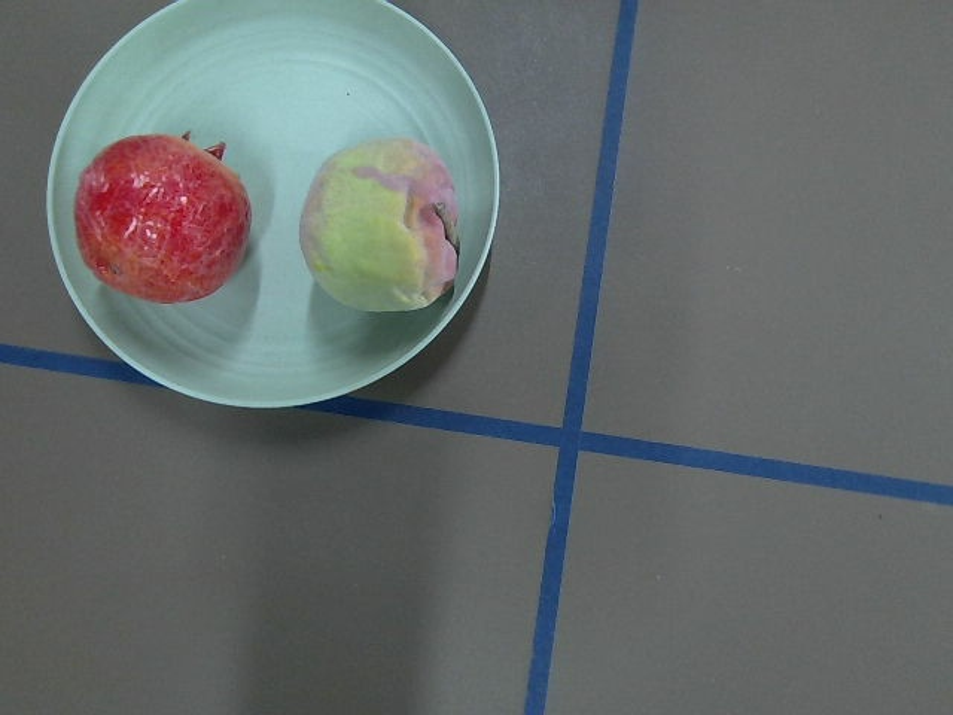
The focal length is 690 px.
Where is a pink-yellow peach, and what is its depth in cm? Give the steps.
Pixel: (380, 224)
Endpoints: (379, 139), (379, 312)
Size in pixels = 312 - 139 = 173 px
Physical size ≈ 7.9 cm
Distance = focal length * physical size / size in pixels = 690 * 7.9 / 173 = 31.5 cm
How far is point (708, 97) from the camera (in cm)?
38.9
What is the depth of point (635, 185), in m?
0.382
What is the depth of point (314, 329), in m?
0.364
